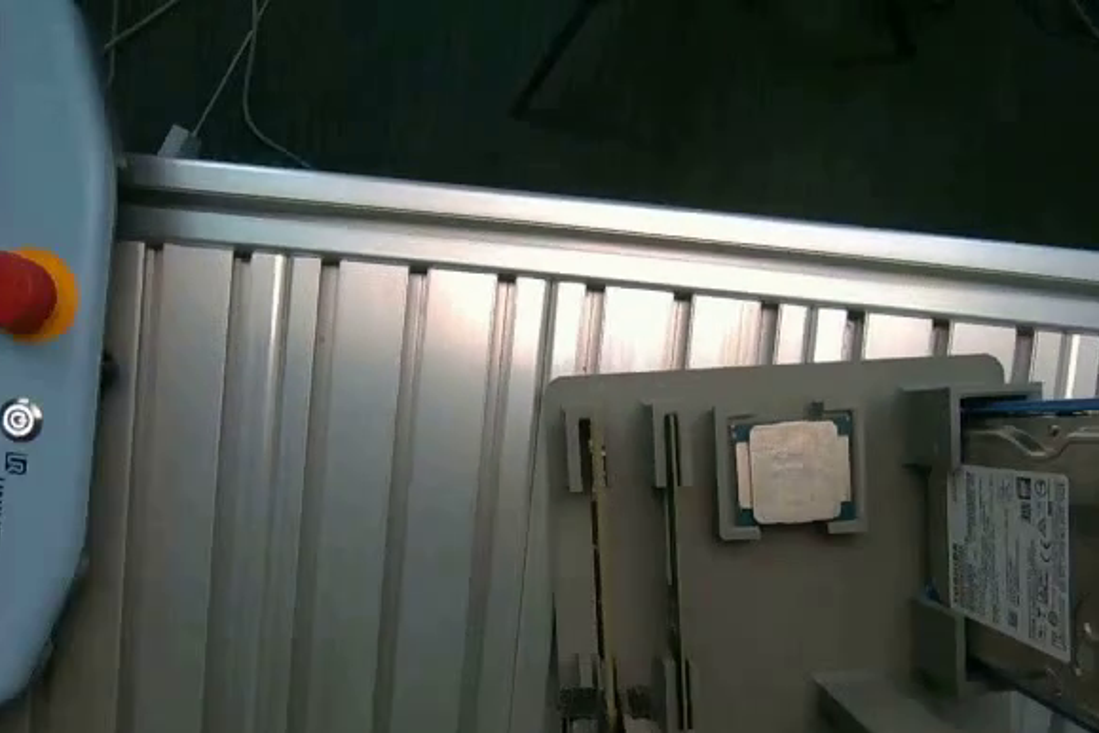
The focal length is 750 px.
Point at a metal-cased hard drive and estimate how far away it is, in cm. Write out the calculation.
Pixel: (1063, 551)
Edge pixels: (1054, 414), (1054, 705)
Span in the image = 705 - 414 = 291 px
True span ≈ 9.9 cm
Depth = focal length · true span / span in the image = 750 · 9.9 / 291 = 25.5 cm
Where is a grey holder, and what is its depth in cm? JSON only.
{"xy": [769, 629], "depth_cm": 33.8}
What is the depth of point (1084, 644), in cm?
23.6
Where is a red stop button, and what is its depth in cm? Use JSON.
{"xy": [8, 289], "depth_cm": 27.6}
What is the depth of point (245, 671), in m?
0.341
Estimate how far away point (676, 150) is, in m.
1.145
